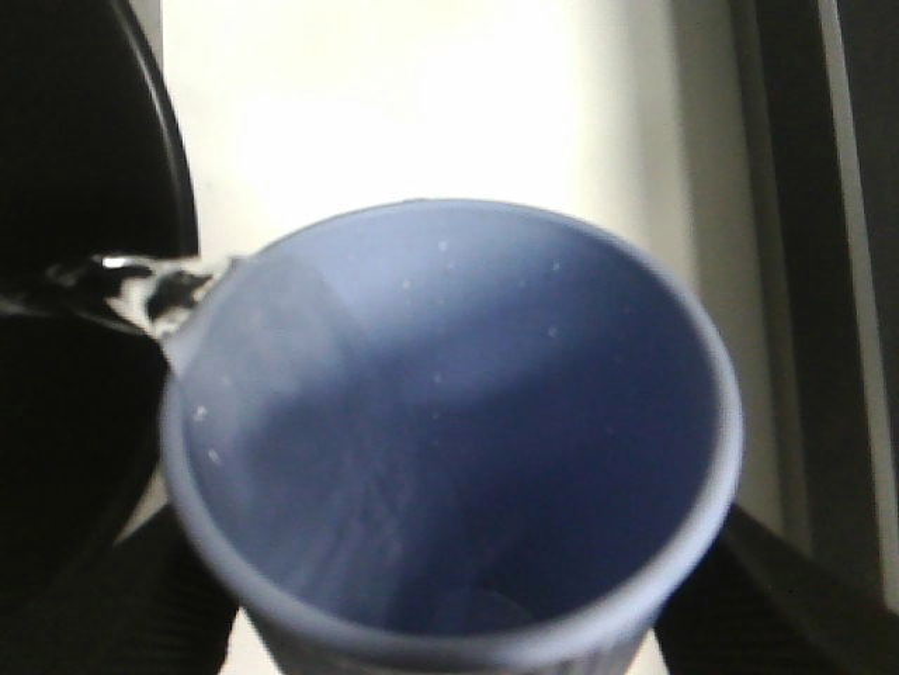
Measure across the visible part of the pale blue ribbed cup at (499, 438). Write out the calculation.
Actual size ≈ 7.4 cm
Opposite edges: (162, 438), (740, 438)
Size in the image = 740 − 162 = 578 px
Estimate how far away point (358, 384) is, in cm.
13.1
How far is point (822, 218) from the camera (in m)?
0.247
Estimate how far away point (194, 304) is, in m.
0.118
